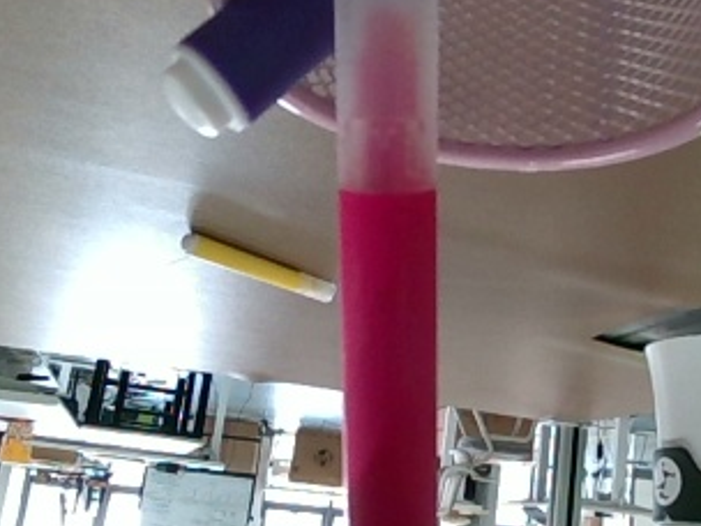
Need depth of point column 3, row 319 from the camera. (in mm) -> ~1060 millimetres
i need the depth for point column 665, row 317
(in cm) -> ~66.3 centimetres
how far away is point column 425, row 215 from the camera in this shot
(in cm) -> ~12.7 centimetres
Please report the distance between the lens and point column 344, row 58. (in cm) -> ~12.3 centimetres
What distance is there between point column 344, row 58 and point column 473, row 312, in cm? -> ~61.8 centimetres
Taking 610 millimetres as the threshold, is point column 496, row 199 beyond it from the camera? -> No
